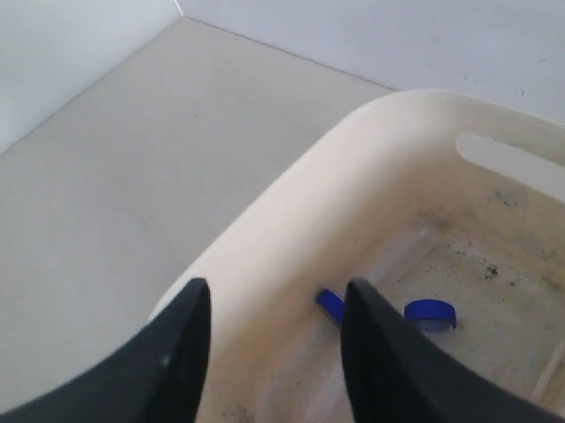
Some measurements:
Prompt: I wonder if the surface at (536, 63) is further away from the camera than the surface at (16, 46). Yes or no?
Response: no

Prompt: camera to the surface at (152, 339) distance pls
I need it in inches. Leave out the unit.
Response: 3.3

Prompt: What's the difference between how far the surface at (284, 17) is and how far the surface at (107, 283) is from the camera in inches? Leave out the unit.
Response: 3.5

